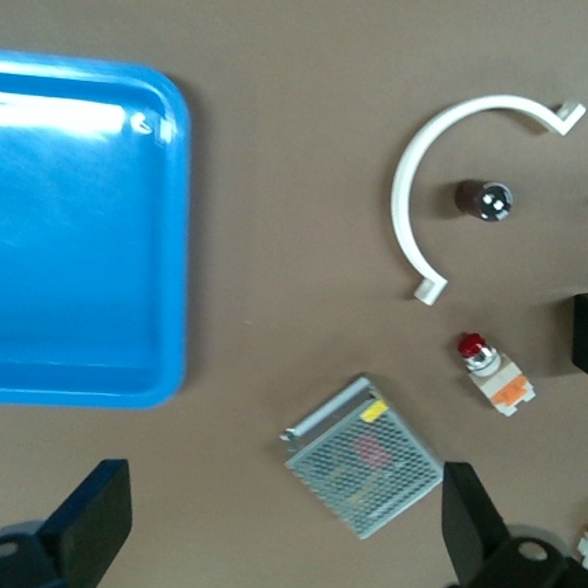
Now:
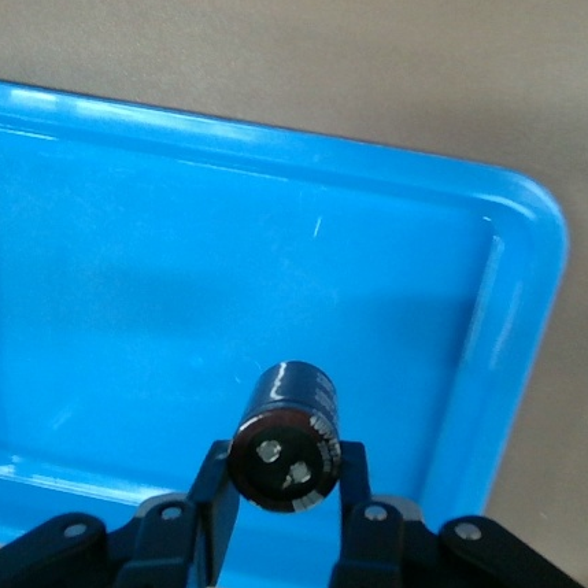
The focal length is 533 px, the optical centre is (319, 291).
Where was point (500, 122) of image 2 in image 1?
[148, 45]
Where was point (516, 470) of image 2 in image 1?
[222, 289]
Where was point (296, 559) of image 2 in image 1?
[77, 380]
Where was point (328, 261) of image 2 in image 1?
[57, 149]
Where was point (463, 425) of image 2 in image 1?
[167, 252]
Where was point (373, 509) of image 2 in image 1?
on the gripper
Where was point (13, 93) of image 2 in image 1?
out of view
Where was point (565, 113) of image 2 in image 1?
[186, 36]
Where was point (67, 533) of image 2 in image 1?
on the gripper
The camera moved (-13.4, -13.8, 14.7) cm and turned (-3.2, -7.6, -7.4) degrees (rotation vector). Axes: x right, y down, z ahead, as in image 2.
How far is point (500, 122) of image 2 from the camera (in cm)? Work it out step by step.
Same point in image 1: (148, 45)
Lens distortion: small
With the camera's turn undone = (148, 45) rotated by (3.2, 7.6, 7.4) degrees = (254, 0)
Parallax in x = 254 - 500 = -246 px
Pixels from centre = 254 - 319 = -65 px
Depth = (focal length · move right - pixels from centre · move ahead) / parallax = (533 · (-13.4) - (-65) · 14.7) / (-246) = (-7142.2 - (-955.5)) / (-246) = -6186.7 / (-246) = 25.1 cm
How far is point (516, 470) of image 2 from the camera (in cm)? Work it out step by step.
Same point in image 1: (222, 289)
Lens distortion: small
With the camera's turn undone = (222, 289) rotated by (3.2, 7.6, 7.4) degrees = (296, 252)
Parallax in x = 296 - 516 = -220 px
Pixels from centre = 296 - 319 = -23 px
Depth = (focal length · move right - pixels from centre · move ahead) / parallax = (533 · (-13.4) - (-23) · 14.7) / (-220) = (-7142.2 - (-338.1)) / (-220) = -6804.1 / (-220) = 30.9 cm
